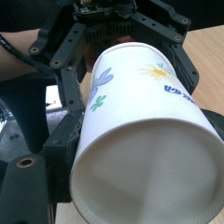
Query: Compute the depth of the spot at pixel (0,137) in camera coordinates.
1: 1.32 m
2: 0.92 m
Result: 1
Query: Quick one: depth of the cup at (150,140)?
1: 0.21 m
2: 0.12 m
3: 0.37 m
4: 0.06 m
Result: 4
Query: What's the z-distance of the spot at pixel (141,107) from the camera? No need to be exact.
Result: 0.06 m
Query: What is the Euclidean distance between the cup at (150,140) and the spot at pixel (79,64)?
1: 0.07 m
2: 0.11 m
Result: 2
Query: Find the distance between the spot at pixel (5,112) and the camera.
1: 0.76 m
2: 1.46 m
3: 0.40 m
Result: 2
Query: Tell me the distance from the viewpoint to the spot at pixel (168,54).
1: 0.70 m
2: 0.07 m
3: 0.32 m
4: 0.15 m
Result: 4
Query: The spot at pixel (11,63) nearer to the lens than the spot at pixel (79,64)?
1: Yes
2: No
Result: 2
